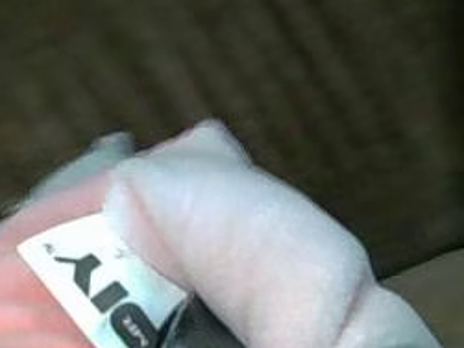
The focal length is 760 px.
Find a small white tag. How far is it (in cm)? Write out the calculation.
Location: (117, 298)
Edges: (74, 321), (138, 257)
Size in the image = √((138 − 74)² + (321 − 257)²) = 91 px
Actual size ≈ 1.2 cm
Depth = focal length × actual size / size in the image = 760 × 1.2 / 91 = 10.0 cm
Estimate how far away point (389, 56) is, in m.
0.579
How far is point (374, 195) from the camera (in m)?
0.621
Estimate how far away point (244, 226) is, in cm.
8.6
